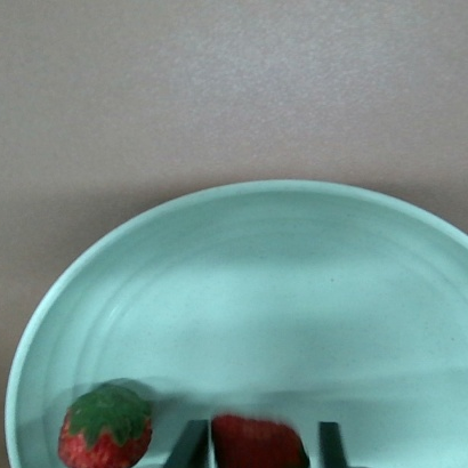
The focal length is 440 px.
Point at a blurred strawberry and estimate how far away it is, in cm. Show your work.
Position in the image: (260, 459)
Opposite edges: (216, 462), (308, 462)
Size in pixels = 308 - 216 = 92 px
Real size: about 3.1 cm
Distance from the camera = focal length * real size / size in pixels = 440 * 3.1 / 92 = 14.8 cm
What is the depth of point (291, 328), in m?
0.167
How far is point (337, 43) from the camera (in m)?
0.142
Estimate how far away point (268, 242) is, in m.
0.155
